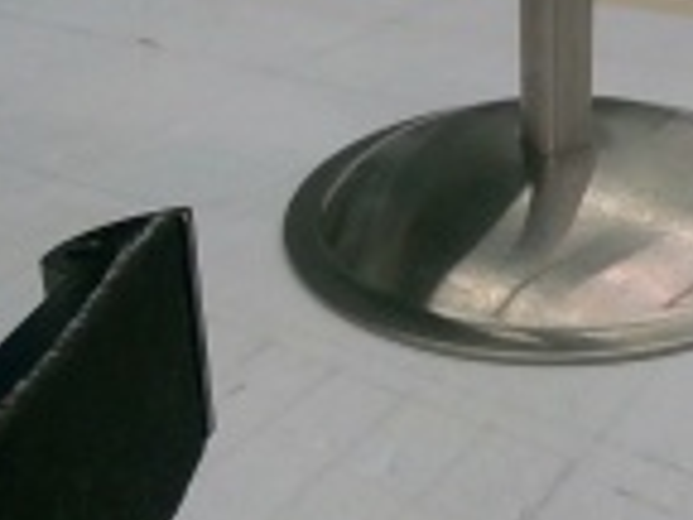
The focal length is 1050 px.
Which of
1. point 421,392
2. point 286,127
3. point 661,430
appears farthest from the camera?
point 286,127

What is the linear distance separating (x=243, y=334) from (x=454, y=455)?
6.6cm

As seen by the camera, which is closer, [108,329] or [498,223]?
[108,329]

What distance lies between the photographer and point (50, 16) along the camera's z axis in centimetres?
49.5

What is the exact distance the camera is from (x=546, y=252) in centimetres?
24.8

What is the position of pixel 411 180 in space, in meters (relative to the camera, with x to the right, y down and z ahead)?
(0.019, -0.022, 0.290)

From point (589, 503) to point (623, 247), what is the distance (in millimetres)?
80

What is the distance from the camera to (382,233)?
269 millimetres

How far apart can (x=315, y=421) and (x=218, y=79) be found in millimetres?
214

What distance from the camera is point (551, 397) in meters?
0.21

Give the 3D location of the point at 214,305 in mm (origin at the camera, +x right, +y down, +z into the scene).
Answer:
(-30, 11, 257)

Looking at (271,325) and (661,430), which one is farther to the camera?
(271,325)

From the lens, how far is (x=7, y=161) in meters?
0.35

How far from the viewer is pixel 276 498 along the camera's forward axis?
0.645 ft

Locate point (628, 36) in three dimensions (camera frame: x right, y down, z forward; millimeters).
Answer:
(111, -88, 398)

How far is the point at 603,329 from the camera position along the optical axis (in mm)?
224

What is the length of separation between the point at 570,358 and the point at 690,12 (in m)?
0.26

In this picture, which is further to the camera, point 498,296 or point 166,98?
point 166,98

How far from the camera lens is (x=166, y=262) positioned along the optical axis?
94mm

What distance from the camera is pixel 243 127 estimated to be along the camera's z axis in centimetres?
35.6

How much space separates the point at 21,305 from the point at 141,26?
0.756 feet

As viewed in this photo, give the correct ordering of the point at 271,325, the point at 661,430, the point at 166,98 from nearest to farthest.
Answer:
the point at 661,430
the point at 271,325
the point at 166,98

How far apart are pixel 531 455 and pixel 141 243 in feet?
0.41
